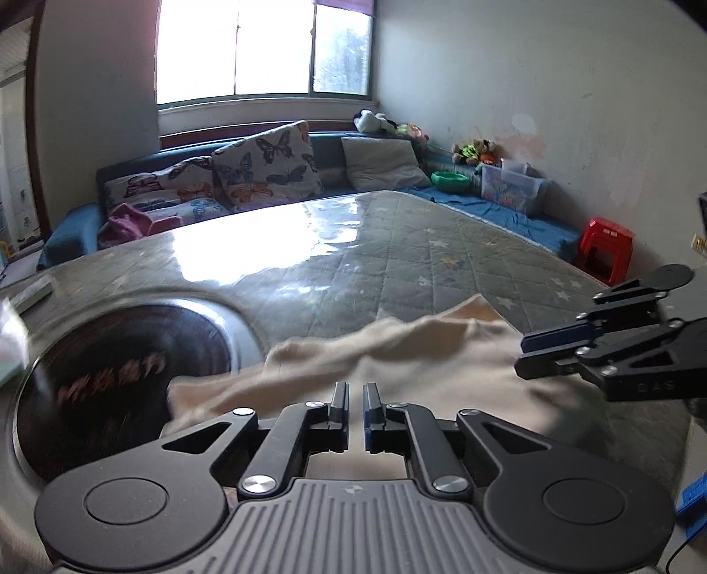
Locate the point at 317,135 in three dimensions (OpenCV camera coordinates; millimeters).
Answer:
(-250, -1173, 1926)

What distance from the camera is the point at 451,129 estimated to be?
2.252 m

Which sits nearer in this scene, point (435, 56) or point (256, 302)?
point (256, 302)

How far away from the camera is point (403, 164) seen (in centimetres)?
217.4

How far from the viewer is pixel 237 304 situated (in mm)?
304

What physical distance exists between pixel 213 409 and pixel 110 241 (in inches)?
53.17

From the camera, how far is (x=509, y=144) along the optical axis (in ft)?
6.259

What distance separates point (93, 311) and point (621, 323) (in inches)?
19.34

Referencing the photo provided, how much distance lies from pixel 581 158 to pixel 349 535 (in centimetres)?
226.4

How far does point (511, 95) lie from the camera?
171.1 cm

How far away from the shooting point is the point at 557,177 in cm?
170.5

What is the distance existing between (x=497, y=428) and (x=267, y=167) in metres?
1.899

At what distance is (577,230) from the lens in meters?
1.642

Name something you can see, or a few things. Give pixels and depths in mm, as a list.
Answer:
- red stool (606, 247): 1338 mm
- cream garment (398, 353): 218 mm
- round dark hot plate (133, 367): 225 mm
- quilted grey table cover (398, 247): 439 mm

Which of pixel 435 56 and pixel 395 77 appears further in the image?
pixel 395 77

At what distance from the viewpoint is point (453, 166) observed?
7.089ft

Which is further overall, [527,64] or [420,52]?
[420,52]

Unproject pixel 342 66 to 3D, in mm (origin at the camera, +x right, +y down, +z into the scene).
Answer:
(-127, -2374, 2497)
